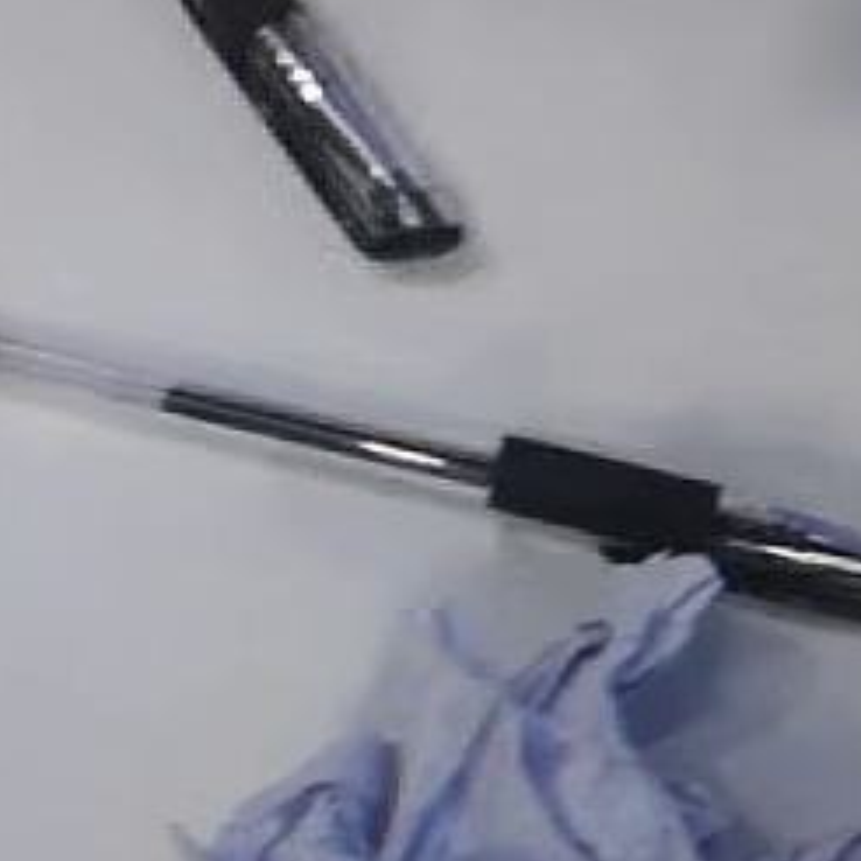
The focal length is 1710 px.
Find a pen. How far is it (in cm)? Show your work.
Pixel: (344, 141)
Endpoints: (229, 72), (305, 15)
Size in the image = √((305 − 229)² + (72 − 15)²) = 95 px
Actual size ≈ 1.3 cm
Distance from the camera = focal length × actual size / size in the image = 1710 × 1.3 / 95 = 23.4 cm
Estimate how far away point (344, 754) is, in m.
0.187
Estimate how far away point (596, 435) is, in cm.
23.2
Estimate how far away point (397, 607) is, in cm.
23.2
